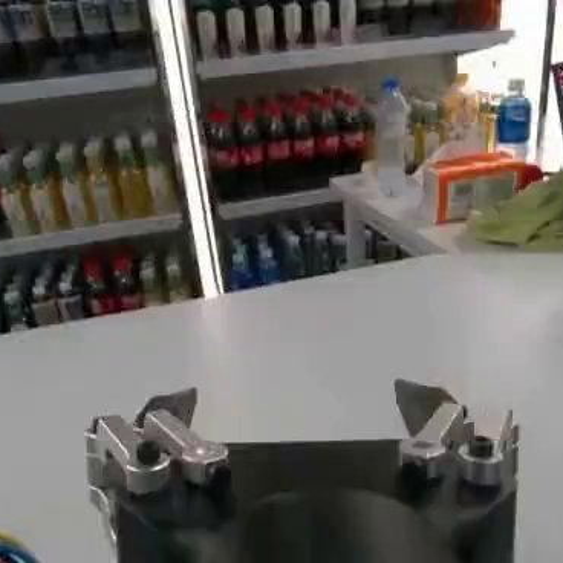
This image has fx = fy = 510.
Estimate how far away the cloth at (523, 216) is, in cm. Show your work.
Actual size ≈ 8.5 cm
Edges: (515, 196), (539, 250)
Size in the image = √((539 - 515)² + (250 - 196)²) = 59 px
Distance from the camera = focal length · actual size / size in the image = 510 · 8.5 / 59 = 73.5 cm
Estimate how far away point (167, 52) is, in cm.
109.1
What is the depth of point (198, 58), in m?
1.261
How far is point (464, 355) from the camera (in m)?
0.476
